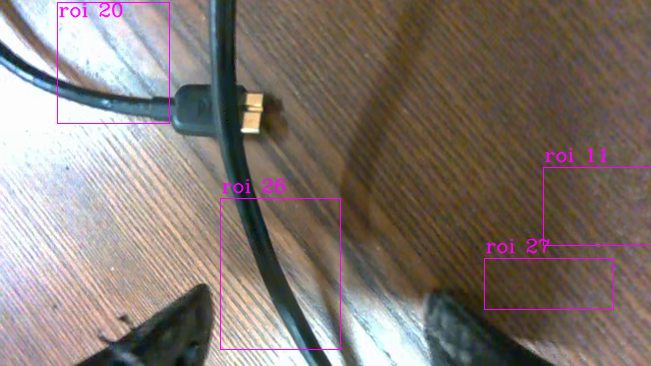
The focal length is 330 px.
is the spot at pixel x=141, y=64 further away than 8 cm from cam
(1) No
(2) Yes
(2)
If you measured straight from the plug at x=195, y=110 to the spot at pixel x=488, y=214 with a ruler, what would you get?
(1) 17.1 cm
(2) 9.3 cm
(2)
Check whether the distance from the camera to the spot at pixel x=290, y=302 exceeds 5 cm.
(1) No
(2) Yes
(2)
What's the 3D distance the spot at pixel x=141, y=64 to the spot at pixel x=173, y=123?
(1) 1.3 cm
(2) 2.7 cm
(2)
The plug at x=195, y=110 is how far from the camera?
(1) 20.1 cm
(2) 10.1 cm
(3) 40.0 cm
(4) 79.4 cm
(2)
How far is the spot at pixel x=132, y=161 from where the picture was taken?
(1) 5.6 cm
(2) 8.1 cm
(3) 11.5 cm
(3)
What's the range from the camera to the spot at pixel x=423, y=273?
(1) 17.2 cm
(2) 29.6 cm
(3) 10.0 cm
(3)
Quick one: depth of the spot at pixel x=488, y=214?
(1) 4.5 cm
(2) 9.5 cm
(2)
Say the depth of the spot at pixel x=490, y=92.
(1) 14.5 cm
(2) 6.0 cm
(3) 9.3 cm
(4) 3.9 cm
(3)
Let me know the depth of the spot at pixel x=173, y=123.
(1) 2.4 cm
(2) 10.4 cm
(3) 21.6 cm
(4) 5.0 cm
(2)
